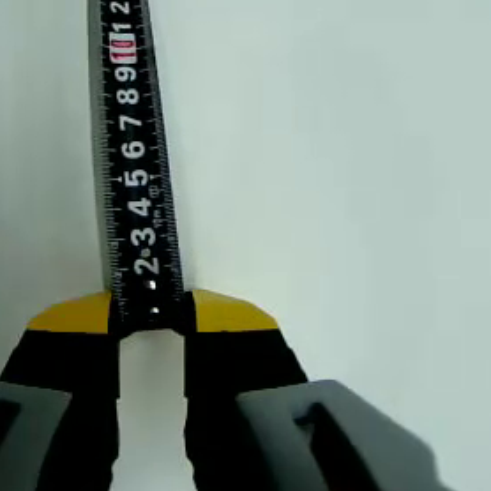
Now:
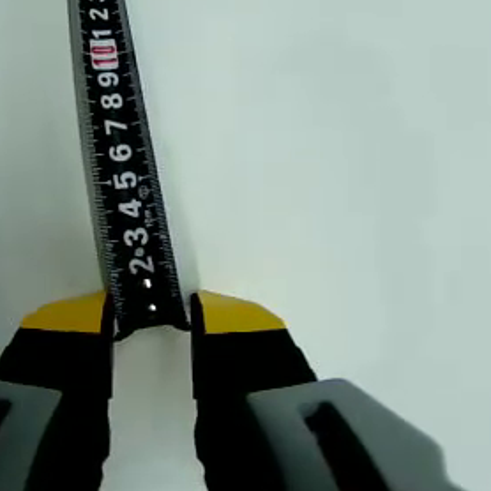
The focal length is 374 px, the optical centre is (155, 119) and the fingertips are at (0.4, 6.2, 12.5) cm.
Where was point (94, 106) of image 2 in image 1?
[109, 101]
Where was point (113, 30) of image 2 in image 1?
[134, 25]
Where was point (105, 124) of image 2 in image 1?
[119, 119]
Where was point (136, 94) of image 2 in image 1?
[153, 91]
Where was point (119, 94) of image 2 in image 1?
[135, 89]
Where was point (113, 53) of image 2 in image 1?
[132, 48]
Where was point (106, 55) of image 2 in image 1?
[125, 49]
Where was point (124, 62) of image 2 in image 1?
[142, 58]
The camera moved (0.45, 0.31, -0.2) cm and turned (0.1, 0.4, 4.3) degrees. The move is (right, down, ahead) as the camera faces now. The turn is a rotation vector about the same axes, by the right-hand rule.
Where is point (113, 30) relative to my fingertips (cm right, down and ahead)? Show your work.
In image 1: (134, 25)
Lens distortion: small
With the camera's turn undone = (134, 25) rotated by (-0.1, -0.4, -4.3) degrees = (124, 28)
Disparity in x = 124 - 113 = 11 px
Pixels from centre = 124 - 155 = -31 px
Depth = (focal length * move right - pixels from centre * move ahead) / disparity = (374 * 0.45 - (-31) * (-0.2)) / 11 = (168.3 - 6.2) / 11 = 162.1 / 11 = 14.7 cm
Right of the camera = (x - centre x) * depth / focal length = (113 - 155) * 14.7 / 374 = -1.7 cm
Down from the camera = (y - centre y) * depth / focal length = (30 - 119) * 14.7 / 374 = -3.5 cm
Offset = (right, down, depth) - fingertips = (-1.7, -3.5, 14.7) - (0.4, 6.2, 12.5) = (-2.1, -9.7, 2.2) cm
Between the fingers? no
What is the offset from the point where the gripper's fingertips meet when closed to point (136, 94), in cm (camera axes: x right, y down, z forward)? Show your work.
In image 1: (153, 91)
Lens distortion: small
With the camera's turn undone = (153, 91) rotated by (-0.1, -0.4, -4.3) degrees = (148, 92)
Disparity in x = 148 - 136 = 12 px
Pixels from centre = 148 - 155 = -7 px
Depth = (focal length * move right - pixels from centre * move ahead) / disparity = (374 * 0.45 - (-7) * (-0.2)) / 12 = (168.3 - 1.4) / 12 = 166.9 / 12 = 13.9 cm
Right of the camera = (x - centre x) * depth / focal length = (136 - 155) * 13.9 / 374 = -0.7 cm
Down from the camera = (y - centre y) * depth / focal length = (94 - 119) * 13.9 / 374 = -0.9 cm
Offset = (right, down, depth) - fingertips = (-0.7, -0.9, 13.9) - (0.4, 6.2, 12.5) = (-1.1, -7.1, 1.4) cm
Between the fingers? no
